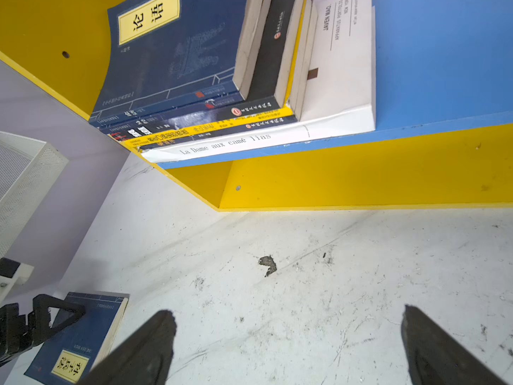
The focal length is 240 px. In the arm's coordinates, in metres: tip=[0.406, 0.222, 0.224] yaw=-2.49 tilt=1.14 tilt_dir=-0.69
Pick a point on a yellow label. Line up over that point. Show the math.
Yellow label: pixel (160, 10)
Spot straight below the gripper: (369, 346)
Gap right in the image ≈ -0.104 m
Gap up in the image ≈ 0.253 m
Image right, in the arm's axes = (cos(yaw), sin(yaw)) = (cos(-2.49), sin(-2.49)) = (-0.795, -0.606)
Image up, in the arm's axes = (-sin(yaw), cos(yaw)) = (0.606, -0.795)
Move = gap right × image right + gap up × image up = -0.104 × (-0.795, -0.606) + 0.253 × (0.606, -0.795) = (0.236, -0.138) m
New position = tip + move = (0.406, 0.222) + (0.236, -0.138) = (0.642, 0.084) m
Length of the move = √(0.236² + (-0.138)²) = 0.273 m
Lined up already (within 0.02 m)? 0.273 ≥ 0.02, so no
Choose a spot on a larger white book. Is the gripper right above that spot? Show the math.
Larger white book: pixel (338, 109)
Spot straight below the gripper: (369, 346)
Gap right in the image ≈ 0.034 m (measured in the arm's xy plane; from this camera angle, the point appears left of the landing spot)
Gap up in the image ≈ 0.140 m
Image right, in the arm's axes = (cos(yaw), sin(yaw)) = (cos(-2.49), sin(-2.49)) = (-0.795, -0.606)
Image up, in the arm's axes = (-sin(yaw), cos(yaw)) = (0.606, -0.795)
Move = gap right × image right + gap up × image up = 0.034 × (-0.795, -0.606) + 0.140 × (0.606, -0.795) = (0.058, -0.132) m
New position = tip + move = (0.406, 0.222) + (0.058, -0.132) = (0.464, 0.090) m
Length of the move = √(0.058² + (-0.132)²) = 0.144 m
Lined up (within 0.02 m)? 0.144 ≥ 0.02, so no
